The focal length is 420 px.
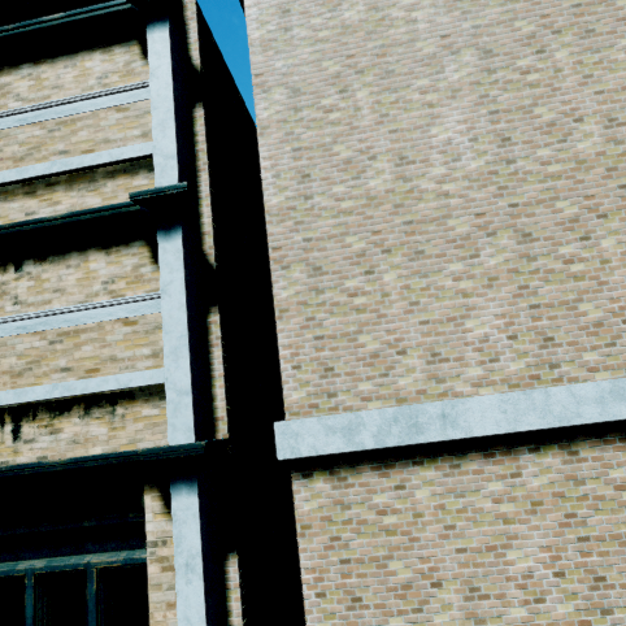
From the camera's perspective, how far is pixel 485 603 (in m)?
3.67

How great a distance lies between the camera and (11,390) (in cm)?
498

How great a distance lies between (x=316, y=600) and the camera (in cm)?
395

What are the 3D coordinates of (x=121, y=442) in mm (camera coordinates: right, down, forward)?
(-2108, 1453, 4673)

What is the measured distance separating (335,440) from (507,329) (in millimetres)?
2138

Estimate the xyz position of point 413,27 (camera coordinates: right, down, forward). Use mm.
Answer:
(1247, -3437, 5261)

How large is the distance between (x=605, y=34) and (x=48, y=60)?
22.9 ft

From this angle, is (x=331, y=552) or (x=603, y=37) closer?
(x=331, y=552)

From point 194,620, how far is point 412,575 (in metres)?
2.18

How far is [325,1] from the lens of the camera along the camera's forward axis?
18.3 feet

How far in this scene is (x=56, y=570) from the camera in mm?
4601

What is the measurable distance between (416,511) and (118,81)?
6.36 m

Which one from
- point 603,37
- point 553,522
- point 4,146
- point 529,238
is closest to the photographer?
point 553,522

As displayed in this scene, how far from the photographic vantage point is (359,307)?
15.0 feet

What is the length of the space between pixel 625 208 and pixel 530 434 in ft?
8.57

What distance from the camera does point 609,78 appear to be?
4656mm

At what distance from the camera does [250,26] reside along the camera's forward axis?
5.70 metres

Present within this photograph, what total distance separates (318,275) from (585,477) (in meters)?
3.41

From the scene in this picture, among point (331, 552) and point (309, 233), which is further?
point (309, 233)

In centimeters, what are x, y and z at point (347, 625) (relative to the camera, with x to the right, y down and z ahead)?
(34, 308, 385)

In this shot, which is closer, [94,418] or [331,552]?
[331,552]

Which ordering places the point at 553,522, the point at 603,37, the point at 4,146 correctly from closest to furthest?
1. the point at 553,522
2. the point at 603,37
3. the point at 4,146

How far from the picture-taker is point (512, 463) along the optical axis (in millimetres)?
3913
